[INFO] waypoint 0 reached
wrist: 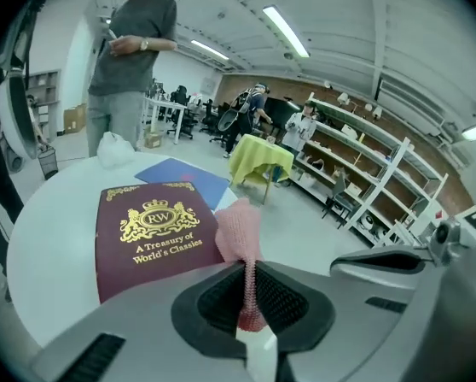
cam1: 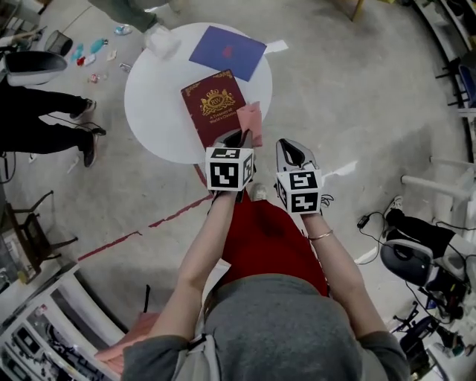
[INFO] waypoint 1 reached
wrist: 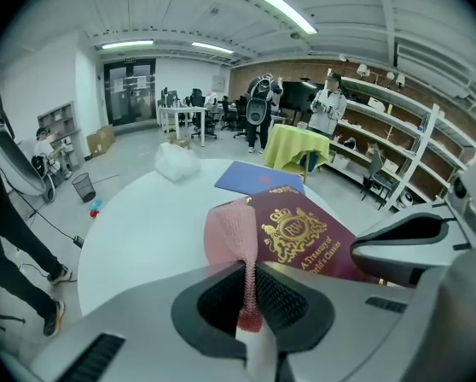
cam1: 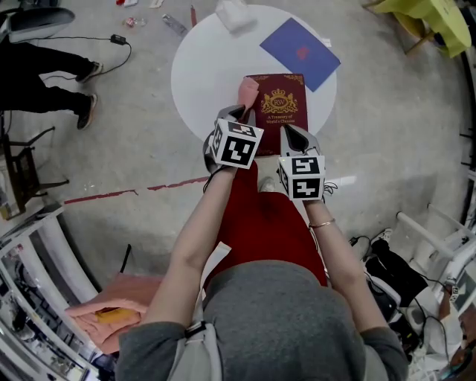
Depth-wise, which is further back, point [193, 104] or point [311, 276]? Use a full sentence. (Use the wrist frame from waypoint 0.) Ranking point [193, 104] and point [311, 276] by depth, the farther comes out as point [193, 104].
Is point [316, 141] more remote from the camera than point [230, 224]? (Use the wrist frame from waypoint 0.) yes
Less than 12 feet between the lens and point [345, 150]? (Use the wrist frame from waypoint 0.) yes
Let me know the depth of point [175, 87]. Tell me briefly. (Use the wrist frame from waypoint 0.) The scene depth at point [175, 87] is 12.4 feet.
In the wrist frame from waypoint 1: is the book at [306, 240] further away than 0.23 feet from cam yes
